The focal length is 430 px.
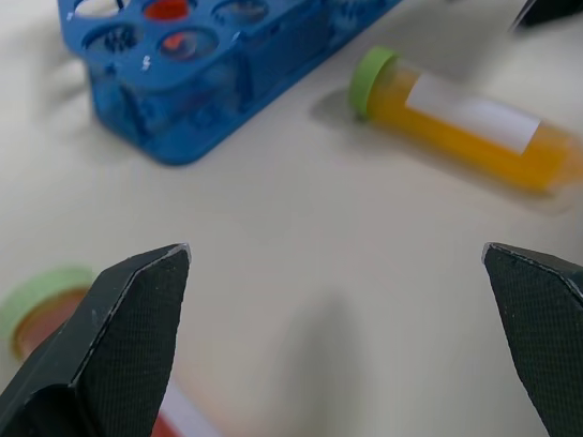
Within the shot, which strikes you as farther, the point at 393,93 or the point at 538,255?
the point at 393,93

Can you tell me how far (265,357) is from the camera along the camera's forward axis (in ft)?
0.48

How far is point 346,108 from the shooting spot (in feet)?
0.75

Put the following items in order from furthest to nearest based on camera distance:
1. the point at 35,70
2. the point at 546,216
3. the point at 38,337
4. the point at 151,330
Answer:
the point at 35,70
the point at 546,216
the point at 38,337
the point at 151,330

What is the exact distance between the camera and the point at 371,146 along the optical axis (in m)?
0.21

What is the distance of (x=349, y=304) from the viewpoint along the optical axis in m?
0.16

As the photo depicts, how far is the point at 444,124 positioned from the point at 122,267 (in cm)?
16.0

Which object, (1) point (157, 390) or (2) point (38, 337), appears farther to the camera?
(2) point (38, 337)

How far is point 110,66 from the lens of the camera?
0.605ft

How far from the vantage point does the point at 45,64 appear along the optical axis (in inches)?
10.28

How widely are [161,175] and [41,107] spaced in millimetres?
94

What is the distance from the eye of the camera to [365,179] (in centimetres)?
19.5

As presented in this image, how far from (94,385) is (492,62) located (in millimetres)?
263

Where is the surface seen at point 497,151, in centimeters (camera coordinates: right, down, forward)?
(8.9, -2.9, 18.2)

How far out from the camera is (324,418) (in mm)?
133

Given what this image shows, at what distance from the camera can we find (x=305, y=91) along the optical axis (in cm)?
23.9

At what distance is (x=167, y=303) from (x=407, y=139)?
160 mm

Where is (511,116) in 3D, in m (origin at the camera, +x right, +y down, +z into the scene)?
(0.094, -0.044, 0.179)

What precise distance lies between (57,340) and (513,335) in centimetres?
8.5

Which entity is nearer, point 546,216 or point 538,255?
point 538,255

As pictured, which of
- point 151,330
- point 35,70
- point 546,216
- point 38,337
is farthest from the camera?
point 35,70

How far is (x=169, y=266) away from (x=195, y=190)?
11.2cm

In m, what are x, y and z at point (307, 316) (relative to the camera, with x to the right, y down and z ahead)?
(0.006, 0.035, 0.154)
